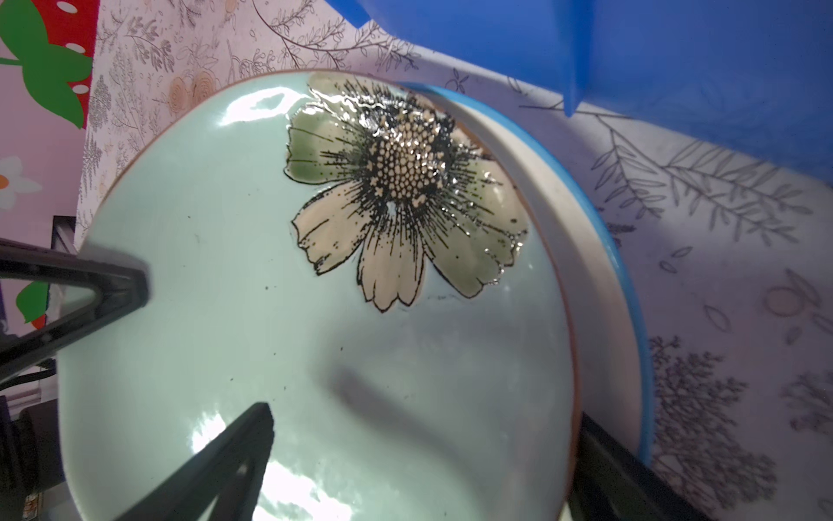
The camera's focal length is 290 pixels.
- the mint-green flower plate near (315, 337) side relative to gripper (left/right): left
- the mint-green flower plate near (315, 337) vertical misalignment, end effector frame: up 0.3cm
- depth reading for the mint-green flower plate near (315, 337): 12.3cm
